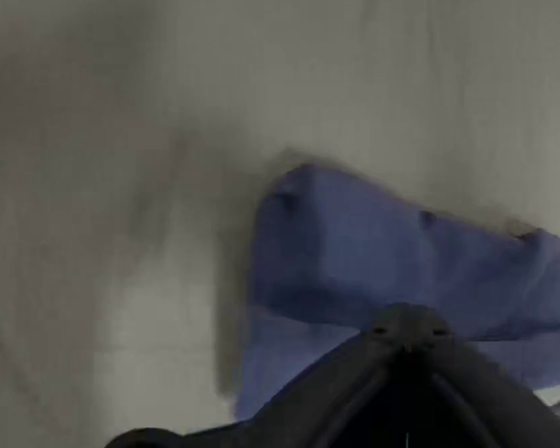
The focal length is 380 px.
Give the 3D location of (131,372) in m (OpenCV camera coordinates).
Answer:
(-0.067, 0.064, 0.155)

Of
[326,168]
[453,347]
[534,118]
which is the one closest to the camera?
[453,347]

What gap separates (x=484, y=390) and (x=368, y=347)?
0.030 meters

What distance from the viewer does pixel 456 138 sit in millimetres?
263

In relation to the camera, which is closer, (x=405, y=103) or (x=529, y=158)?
(x=405, y=103)

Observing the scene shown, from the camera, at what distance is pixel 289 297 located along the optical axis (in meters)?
0.182

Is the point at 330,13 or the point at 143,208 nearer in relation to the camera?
the point at 143,208

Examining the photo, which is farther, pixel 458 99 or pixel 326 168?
pixel 458 99

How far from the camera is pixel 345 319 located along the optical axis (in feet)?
0.616

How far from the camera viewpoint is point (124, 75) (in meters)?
0.162

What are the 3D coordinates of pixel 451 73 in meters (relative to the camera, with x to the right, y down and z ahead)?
(0.136, -0.123, 0.269)

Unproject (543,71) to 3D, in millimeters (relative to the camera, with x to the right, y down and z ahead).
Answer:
(328, -191, 368)

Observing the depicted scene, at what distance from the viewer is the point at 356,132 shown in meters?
0.218

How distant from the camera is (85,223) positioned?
15.3 centimetres

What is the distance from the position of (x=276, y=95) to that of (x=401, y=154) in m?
0.093

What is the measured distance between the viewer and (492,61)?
305 millimetres

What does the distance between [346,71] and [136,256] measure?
0.159 meters

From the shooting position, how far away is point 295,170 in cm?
19.3

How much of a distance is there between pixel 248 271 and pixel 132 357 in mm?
67

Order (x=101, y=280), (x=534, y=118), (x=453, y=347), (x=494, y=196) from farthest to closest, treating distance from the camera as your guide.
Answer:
(x=534, y=118)
(x=494, y=196)
(x=101, y=280)
(x=453, y=347)

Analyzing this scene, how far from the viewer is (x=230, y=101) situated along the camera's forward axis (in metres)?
0.185

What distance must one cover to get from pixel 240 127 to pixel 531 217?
0.960 ft

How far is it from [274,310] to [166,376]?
5.9 centimetres
